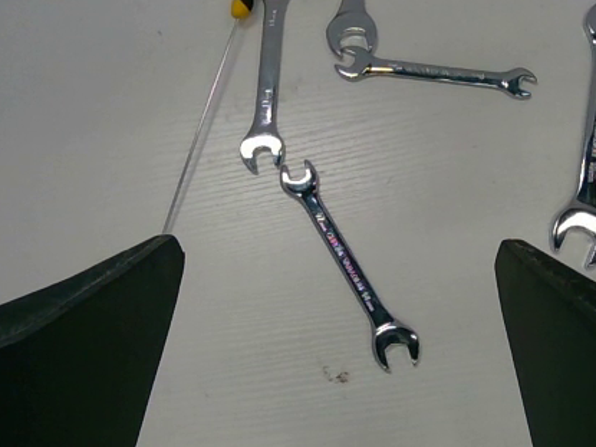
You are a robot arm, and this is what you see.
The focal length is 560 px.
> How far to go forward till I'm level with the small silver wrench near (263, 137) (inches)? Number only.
7.2
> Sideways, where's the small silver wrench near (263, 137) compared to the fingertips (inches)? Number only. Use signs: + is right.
-2.3
